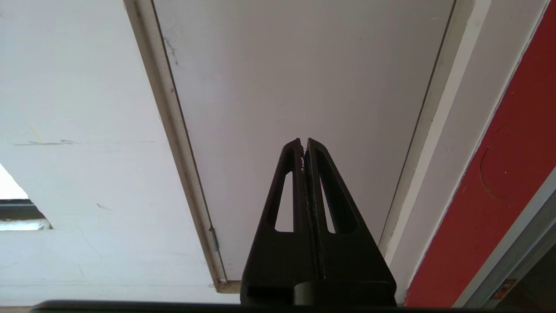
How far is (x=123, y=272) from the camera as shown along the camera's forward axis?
924 millimetres

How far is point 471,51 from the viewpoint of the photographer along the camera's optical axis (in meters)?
0.471

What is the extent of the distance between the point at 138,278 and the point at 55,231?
0.292 m

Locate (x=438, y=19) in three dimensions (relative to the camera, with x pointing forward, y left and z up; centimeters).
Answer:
(47.4, -27.6, 23.6)

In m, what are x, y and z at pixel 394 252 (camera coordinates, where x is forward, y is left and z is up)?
(0.823, -0.348, -0.268)

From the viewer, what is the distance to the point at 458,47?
19.61 inches

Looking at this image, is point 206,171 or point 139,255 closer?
point 206,171

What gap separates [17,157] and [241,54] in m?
0.558

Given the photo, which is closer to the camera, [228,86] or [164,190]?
[228,86]

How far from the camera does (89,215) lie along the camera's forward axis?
753mm

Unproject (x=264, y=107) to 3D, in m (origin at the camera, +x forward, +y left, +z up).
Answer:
(0.578, 0.020, 0.107)

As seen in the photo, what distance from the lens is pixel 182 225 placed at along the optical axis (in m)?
0.768

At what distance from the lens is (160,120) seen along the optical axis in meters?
0.568

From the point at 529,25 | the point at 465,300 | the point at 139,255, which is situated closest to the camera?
the point at 529,25

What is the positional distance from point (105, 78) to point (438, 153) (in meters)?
0.673

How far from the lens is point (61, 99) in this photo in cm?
54.7

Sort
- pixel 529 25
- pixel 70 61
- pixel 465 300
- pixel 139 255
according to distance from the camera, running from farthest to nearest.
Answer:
pixel 139 255 > pixel 465 300 > pixel 70 61 > pixel 529 25

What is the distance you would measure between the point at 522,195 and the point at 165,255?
86.8 cm

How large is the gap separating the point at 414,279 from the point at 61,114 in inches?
40.70

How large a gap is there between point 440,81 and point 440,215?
0.351m

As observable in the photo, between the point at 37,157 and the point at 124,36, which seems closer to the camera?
the point at 124,36

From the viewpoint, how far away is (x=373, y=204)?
2.450ft

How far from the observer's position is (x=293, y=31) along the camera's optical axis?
0.490m
